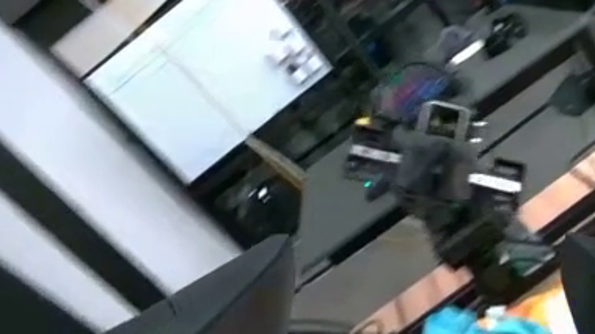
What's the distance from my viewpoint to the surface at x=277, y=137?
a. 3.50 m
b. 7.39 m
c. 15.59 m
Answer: a
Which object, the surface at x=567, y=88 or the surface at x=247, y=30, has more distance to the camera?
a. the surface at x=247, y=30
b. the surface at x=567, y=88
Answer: a
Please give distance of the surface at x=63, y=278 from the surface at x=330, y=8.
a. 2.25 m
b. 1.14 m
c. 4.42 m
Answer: a
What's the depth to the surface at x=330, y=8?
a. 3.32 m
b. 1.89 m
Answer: a
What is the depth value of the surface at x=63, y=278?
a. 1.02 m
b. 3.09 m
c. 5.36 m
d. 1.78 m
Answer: b
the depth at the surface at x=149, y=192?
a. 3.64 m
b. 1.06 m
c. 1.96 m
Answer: a
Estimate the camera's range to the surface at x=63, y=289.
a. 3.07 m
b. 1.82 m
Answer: a
